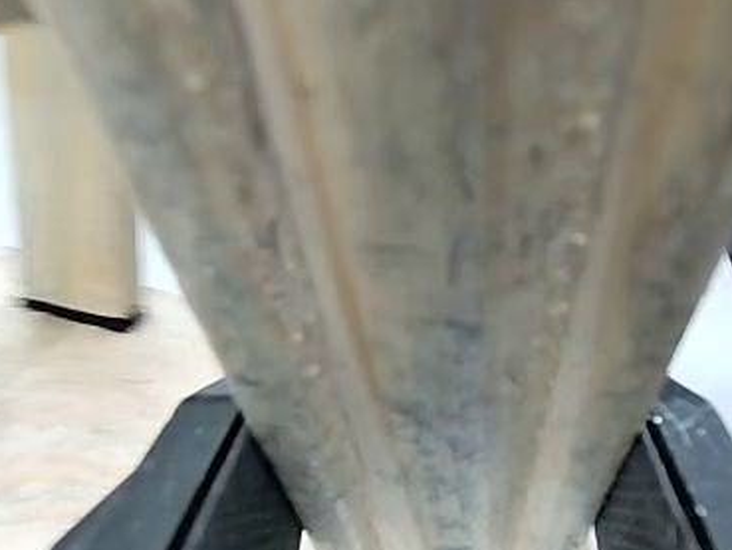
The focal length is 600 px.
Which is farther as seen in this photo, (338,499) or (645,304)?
(338,499)

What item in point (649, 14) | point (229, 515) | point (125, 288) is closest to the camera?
point (649, 14)

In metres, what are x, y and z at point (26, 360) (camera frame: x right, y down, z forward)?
(-0.113, 0.030, 0.223)

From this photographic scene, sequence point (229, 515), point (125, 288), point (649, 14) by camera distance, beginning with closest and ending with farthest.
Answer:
point (649, 14) < point (229, 515) < point (125, 288)

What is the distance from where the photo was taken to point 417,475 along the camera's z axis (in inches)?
2.59

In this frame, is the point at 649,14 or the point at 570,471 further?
the point at 570,471

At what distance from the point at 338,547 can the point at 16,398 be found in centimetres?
16.6

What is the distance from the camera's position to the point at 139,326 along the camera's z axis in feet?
0.805

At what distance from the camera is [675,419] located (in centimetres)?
6.1

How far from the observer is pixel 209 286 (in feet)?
0.185

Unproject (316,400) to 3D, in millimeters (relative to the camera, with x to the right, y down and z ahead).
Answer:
(-5, 13, 61)

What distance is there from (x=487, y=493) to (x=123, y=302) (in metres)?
0.195

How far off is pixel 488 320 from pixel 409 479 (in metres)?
0.025

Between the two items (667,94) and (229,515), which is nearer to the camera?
(667,94)

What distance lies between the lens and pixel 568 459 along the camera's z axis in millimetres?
62

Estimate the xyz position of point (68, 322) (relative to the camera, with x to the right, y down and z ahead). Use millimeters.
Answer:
(-107, 19, 242)

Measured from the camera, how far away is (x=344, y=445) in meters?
0.065

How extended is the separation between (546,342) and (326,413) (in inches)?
0.95

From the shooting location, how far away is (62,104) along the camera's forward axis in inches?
7.96

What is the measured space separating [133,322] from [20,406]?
48 mm

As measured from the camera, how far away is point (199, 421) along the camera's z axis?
7.1 centimetres

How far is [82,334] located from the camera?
237 millimetres
